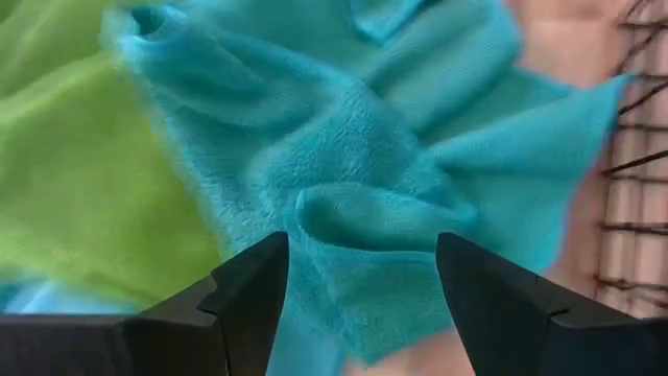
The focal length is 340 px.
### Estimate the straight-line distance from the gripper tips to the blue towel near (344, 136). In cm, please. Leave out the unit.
6.7

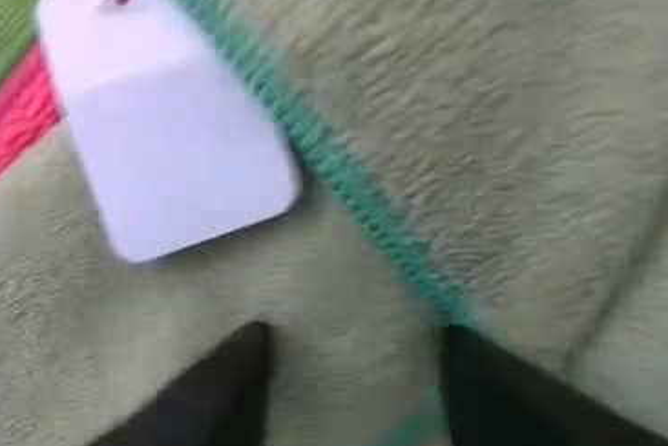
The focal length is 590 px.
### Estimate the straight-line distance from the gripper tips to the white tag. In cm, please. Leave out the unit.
5.4

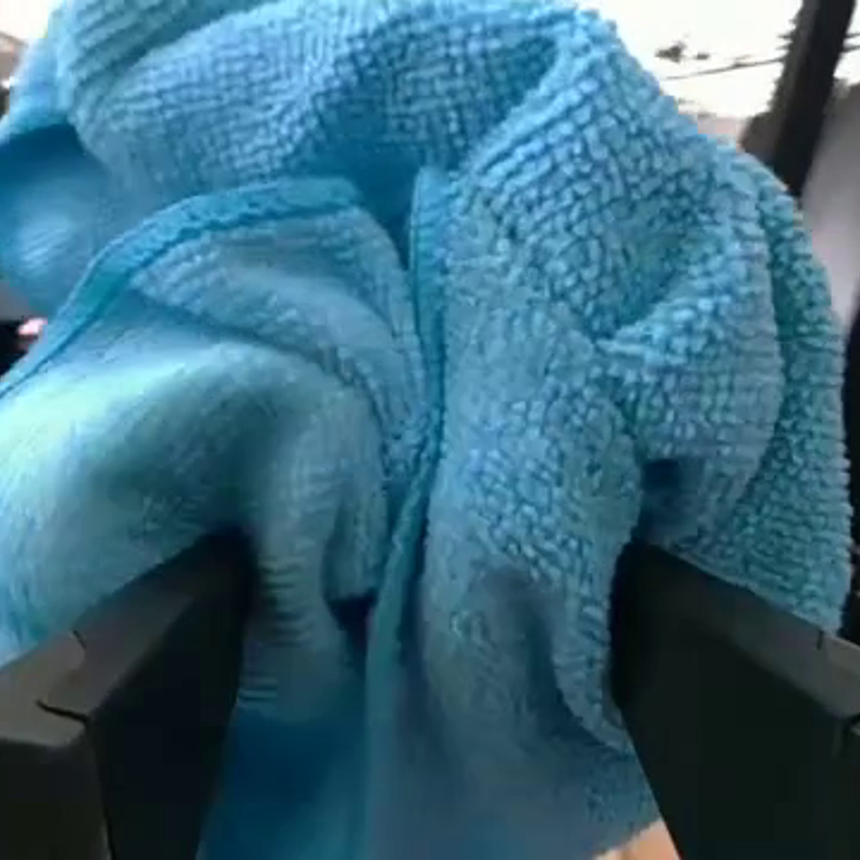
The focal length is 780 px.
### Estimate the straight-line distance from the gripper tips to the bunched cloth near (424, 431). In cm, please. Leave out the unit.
2.6

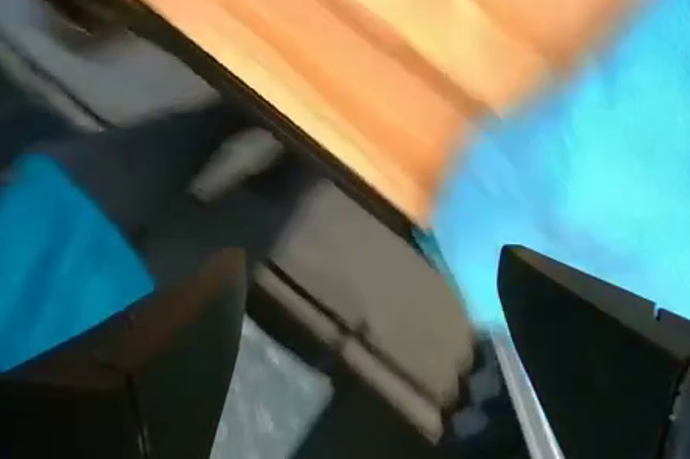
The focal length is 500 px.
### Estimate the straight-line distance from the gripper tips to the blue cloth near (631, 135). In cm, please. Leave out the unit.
16.2

